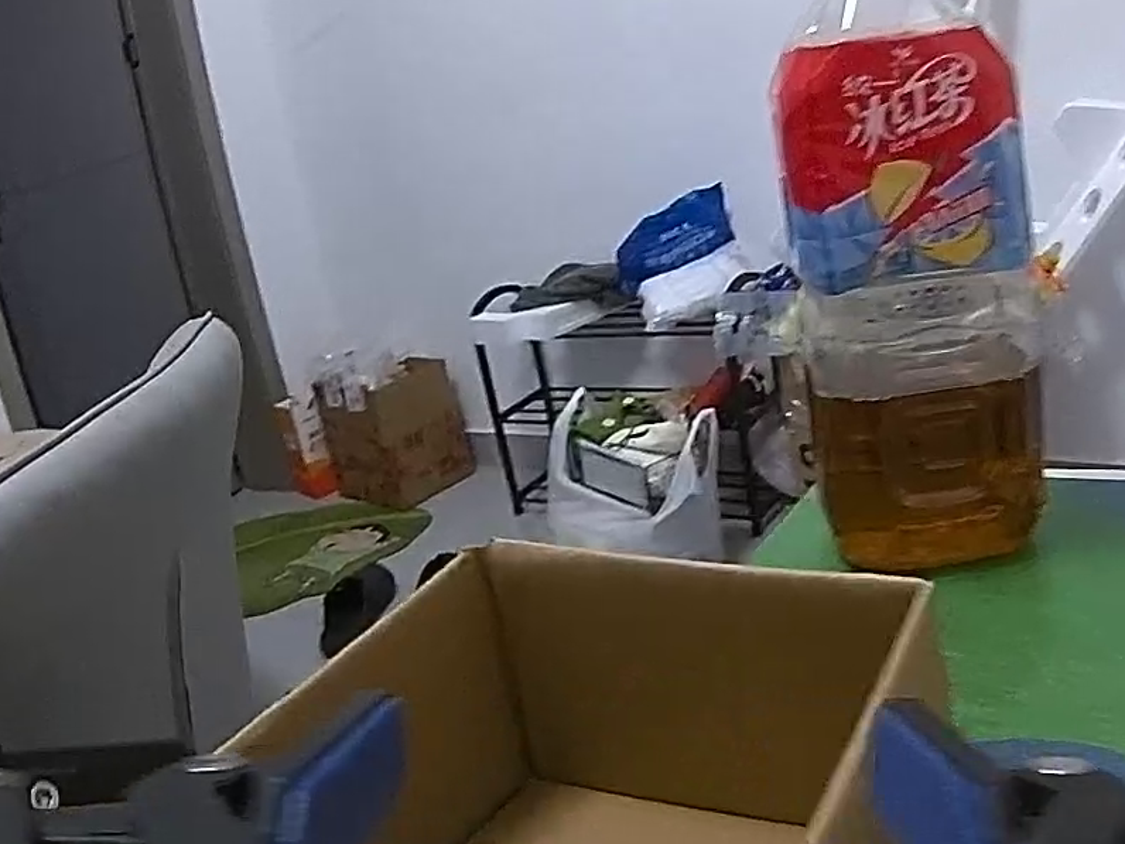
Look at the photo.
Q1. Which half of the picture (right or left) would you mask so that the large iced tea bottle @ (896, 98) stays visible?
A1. Left.

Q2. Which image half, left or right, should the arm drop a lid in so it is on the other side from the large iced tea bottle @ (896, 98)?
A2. Left.

